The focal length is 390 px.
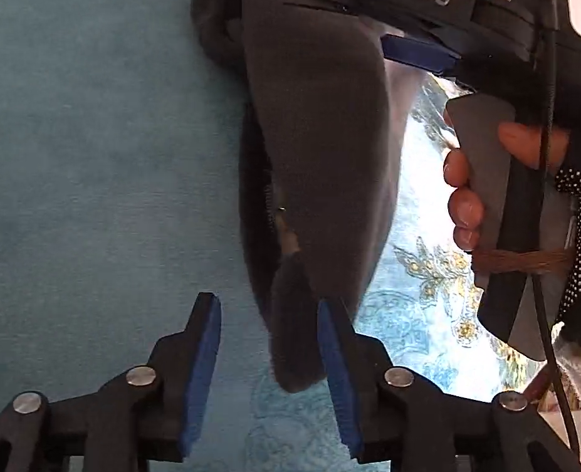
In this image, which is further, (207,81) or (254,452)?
(207,81)

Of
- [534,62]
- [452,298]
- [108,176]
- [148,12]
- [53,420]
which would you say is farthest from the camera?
[452,298]

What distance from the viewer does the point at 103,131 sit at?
0.202m

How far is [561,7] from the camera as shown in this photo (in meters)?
0.090

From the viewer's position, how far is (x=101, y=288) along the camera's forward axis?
0.177 m

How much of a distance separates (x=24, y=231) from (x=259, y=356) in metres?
0.148

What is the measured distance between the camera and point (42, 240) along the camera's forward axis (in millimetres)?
165

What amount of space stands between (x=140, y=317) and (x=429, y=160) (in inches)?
14.00

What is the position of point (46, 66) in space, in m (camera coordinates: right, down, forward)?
(-0.152, -0.104, 0.189)

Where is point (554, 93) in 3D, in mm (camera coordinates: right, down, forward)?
(90, -45, 101)

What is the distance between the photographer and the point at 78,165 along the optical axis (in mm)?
188

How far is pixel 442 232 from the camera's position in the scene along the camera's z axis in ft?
1.237

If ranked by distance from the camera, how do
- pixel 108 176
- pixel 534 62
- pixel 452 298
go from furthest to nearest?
pixel 452 298 > pixel 108 176 > pixel 534 62

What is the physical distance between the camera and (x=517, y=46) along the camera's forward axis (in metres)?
0.098

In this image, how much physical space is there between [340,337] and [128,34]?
0.251 metres

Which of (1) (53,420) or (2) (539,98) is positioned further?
(2) (539,98)

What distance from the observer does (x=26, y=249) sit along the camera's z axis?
15.8 cm

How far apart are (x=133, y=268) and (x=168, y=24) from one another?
0.636 ft

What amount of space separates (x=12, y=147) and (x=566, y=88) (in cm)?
25.3

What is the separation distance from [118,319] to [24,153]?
10.4 centimetres

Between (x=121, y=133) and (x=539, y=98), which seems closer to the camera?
(x=539, y=98)

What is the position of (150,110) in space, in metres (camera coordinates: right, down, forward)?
(-0.089, -0.080, 0.225)

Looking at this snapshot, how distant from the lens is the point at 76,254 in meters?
0.174
